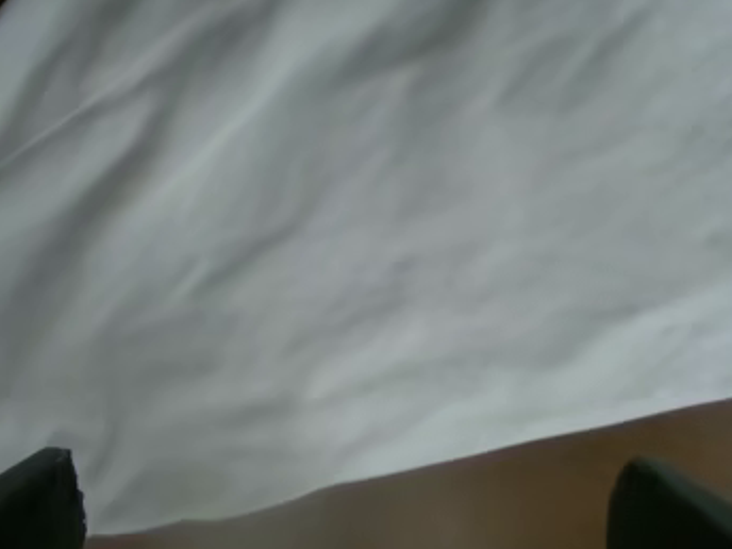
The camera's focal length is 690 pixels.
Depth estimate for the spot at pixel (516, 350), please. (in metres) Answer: 0.219 metres
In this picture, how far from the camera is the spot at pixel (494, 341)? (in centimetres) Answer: 21.8 centimetres
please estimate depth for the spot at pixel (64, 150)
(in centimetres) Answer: 19.0 centimetres
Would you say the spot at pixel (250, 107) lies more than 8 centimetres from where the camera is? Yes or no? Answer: Yes
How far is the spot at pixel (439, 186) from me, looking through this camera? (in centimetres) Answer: 18.5 centimetres
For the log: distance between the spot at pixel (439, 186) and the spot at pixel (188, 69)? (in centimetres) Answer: 7.2 centimetres
